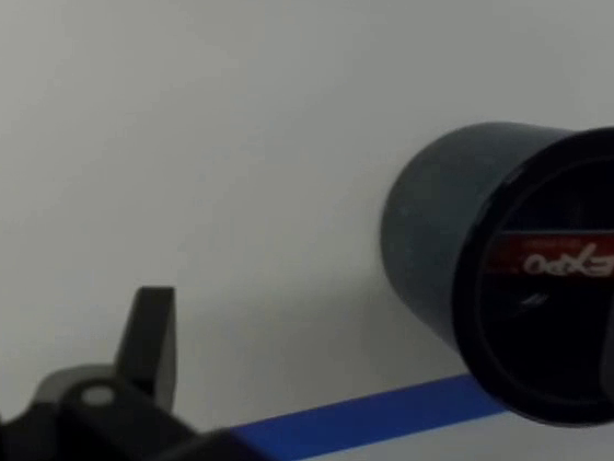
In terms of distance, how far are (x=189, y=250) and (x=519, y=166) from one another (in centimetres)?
14.0

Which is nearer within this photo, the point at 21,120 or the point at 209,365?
the point at 21,120

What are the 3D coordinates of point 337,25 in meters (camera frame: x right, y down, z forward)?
(0.012, -0.083, 0.329)

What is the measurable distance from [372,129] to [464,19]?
0.194ft

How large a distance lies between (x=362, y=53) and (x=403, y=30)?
0.019 m

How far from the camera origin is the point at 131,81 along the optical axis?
0.315 meters

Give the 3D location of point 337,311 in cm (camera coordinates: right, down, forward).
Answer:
(1.3, 3.6, 35.6)

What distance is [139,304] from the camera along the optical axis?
14.4 centimetres

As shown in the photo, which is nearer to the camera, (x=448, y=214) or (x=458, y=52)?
(x=448, y=214)

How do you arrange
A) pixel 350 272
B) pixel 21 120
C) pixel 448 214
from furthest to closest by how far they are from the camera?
1. pixel 350 272
2. pixel 21 120
3. pixel 448 214

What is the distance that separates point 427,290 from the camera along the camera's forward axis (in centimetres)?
29.3

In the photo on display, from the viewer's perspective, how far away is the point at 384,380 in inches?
14.55

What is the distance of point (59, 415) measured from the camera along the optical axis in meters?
0.110

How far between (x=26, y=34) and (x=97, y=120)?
4.2 centimetres

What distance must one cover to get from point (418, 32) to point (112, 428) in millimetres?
266

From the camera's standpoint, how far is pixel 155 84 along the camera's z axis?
1.041 feet

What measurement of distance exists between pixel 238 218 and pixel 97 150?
0.064 meters

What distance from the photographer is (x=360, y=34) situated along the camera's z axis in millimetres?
332

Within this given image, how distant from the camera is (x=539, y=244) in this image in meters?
0.303

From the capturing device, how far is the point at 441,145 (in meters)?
0.337

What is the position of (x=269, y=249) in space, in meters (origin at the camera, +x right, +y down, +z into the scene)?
(-0.016, 0.008, 0.343)

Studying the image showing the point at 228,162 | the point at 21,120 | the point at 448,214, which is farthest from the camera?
the point at 228,162

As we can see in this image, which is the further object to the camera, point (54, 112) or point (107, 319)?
point (107, 319)
